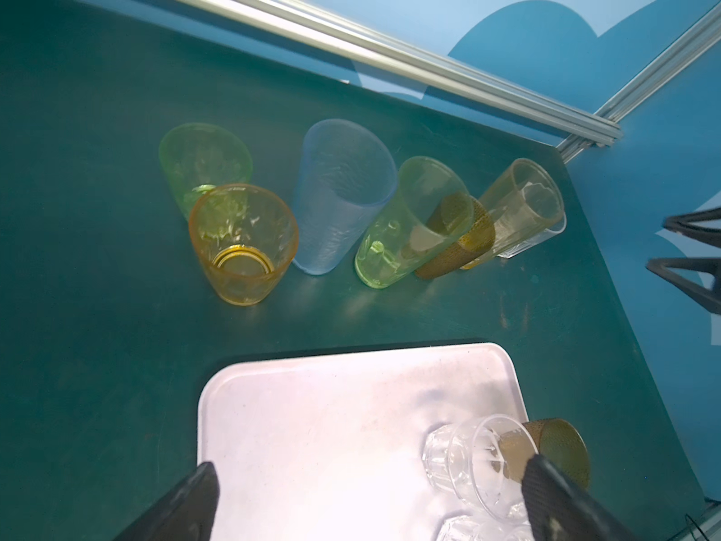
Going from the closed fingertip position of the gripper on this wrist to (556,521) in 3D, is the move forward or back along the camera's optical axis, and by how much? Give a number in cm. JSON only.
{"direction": "back", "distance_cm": 2.0}

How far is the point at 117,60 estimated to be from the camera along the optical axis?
37.4 centimetres

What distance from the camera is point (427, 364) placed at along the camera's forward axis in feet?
1.19

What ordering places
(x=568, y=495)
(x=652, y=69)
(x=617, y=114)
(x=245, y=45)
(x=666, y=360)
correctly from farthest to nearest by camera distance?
(x=617, y=114)
(x=652, y=69)
(x=666, y=360)
(x=245, y=45)
(x=568, y=495)

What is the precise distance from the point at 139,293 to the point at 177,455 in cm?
13.9

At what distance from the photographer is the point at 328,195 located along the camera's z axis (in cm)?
24.1

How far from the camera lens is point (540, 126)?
666 mm

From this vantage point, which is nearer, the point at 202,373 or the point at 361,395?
the point at 202,373

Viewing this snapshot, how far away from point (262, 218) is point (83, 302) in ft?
0.54

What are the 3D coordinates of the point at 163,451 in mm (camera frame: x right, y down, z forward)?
(-161, 139, 241)

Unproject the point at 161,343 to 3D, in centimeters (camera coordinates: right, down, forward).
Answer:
(-17.8, 6.2, 27.3)

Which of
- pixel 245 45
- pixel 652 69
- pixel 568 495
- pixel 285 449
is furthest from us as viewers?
pixel 652 69

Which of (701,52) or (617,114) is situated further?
(617,114)

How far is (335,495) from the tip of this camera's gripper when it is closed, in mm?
229

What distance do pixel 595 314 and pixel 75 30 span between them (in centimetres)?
83.4

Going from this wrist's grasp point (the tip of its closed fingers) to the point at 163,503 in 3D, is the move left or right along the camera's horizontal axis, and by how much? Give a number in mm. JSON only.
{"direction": "left", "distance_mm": 50}

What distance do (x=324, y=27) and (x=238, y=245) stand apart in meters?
0.28

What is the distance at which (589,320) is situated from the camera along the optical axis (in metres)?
0.53

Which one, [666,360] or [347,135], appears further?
[666,360]

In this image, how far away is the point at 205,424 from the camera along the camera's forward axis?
255 millimetres

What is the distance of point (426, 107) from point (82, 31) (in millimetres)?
481

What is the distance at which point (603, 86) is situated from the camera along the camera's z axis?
61.5 cm

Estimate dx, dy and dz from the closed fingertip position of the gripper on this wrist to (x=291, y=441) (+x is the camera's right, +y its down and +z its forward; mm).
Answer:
(-67, 92, 186)

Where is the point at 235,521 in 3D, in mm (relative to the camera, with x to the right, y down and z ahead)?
(-103, 193, 236)

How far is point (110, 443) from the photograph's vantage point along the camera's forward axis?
23.2 cm

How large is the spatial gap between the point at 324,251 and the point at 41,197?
25.4 cm

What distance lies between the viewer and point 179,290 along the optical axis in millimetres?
297
